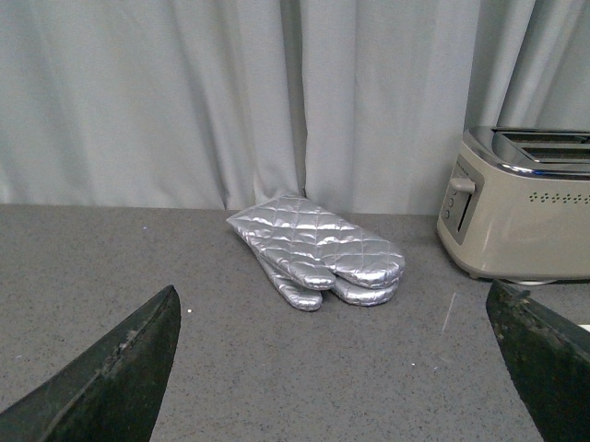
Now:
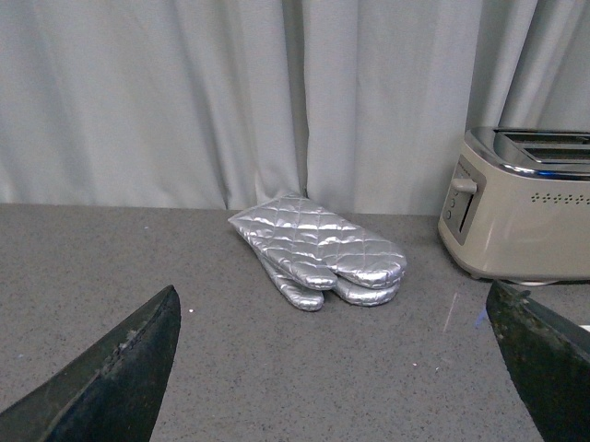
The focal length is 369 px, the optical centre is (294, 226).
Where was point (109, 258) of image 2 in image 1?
[107, 258]
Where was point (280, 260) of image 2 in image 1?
[279, 260]
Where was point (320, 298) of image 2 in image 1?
[318, 298]
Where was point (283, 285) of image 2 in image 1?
[281, 285]
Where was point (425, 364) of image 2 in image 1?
[423, 363]
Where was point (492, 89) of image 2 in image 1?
[491, 89]
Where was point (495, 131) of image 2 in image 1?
[493, 130]
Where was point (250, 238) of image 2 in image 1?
[248, 238]
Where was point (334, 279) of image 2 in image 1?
[332, 279]
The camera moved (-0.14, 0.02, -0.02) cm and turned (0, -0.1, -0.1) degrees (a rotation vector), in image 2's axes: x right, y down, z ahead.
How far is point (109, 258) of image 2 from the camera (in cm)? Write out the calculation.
In image 1: (107, 258)
Lens distortion: small
Corrected for the turn = (107, 258) rotated by (0, 0.1, 0.1) degrees = (108, 258)
Disparity in x = 108 − 109 = -1 px, too small to triangulate
Depth ≈ 55.7 cm
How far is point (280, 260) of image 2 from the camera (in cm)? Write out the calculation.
In image 1: (279, 260)
Lens distortion: small
Corrected for the turn = (279, 260) rotated by (0, 0.1, 0.1) degrees = (280, 260)
Disparity in x = 280 − 280 = 0 px, too small to triangulate
Depth ≈ 50.3 cm
